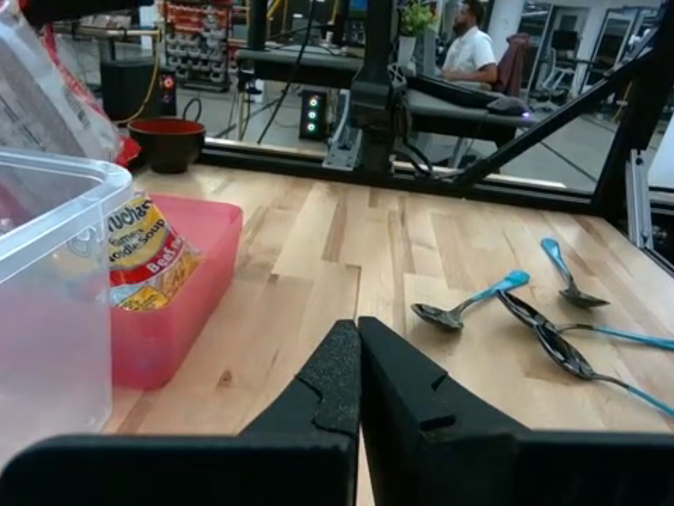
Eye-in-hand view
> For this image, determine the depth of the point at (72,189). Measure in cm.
The point at (72,189) lies at roughly 22.8 cm from the camera.
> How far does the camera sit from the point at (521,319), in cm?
Looking through the camera, the point at (521,319) is about 41.5 cm away.
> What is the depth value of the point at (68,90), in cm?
The point at (68,90) is at a depth of 28.1 cm.
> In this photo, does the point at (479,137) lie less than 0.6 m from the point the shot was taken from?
no
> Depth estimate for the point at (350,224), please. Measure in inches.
The camera is separated from the point at (350,224) by 23.5 in.
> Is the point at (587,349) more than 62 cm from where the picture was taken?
no
